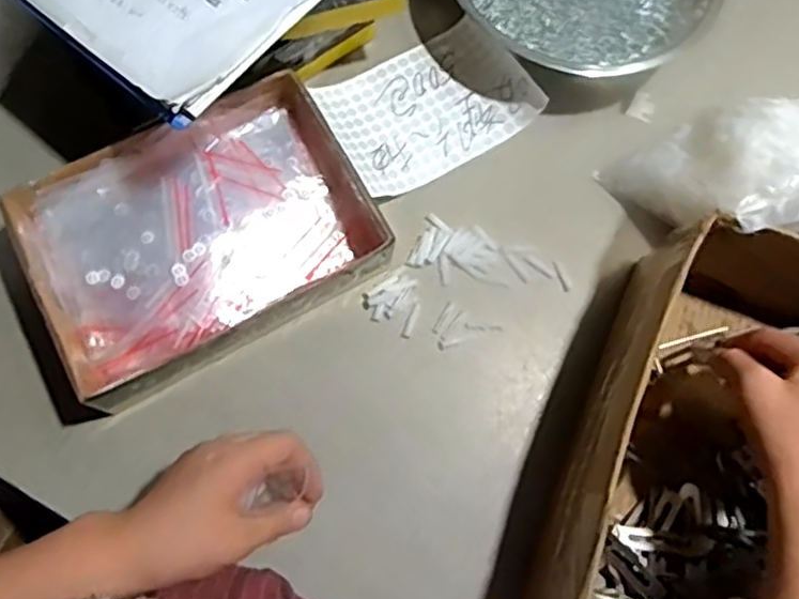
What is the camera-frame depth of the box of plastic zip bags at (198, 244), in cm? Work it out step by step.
Edges: (40, 313), (348, 160)
True size across the line of sight ≈ 27.3 cm
Size in pixels = √((348 − 40)² + (313 − 160)²) = 344 px
Focal length ≈ 710 px
Distance = focal length × true size / size in pixels = 710 × 27.3 / 344 = 56.3 cm
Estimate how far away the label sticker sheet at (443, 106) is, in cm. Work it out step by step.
Edges: (343, 151), (519, 63)
True size across the line of sight ≈ 17.8 cm
Size in pixels = √((519 − 343)² + (151 − 63)²) = 197 px
Distance = focal length × true size / size in pixels = 710 × 17.8 / 197 = 64.2 cm
